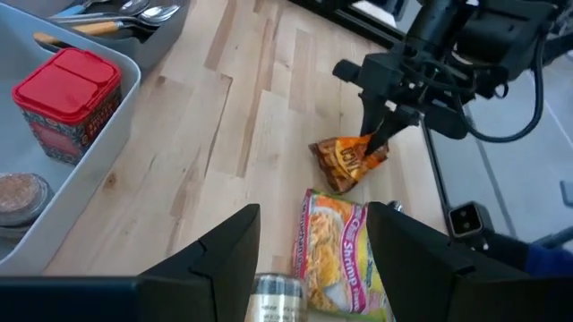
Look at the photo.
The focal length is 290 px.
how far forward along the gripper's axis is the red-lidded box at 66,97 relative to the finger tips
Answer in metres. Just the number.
0.116
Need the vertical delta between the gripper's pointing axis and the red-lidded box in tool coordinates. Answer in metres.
0.030 up
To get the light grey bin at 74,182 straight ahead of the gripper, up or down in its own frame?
down
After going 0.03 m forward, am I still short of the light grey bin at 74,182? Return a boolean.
True
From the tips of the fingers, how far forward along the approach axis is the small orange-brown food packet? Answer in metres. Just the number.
0.259
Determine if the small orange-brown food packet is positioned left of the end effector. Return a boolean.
False
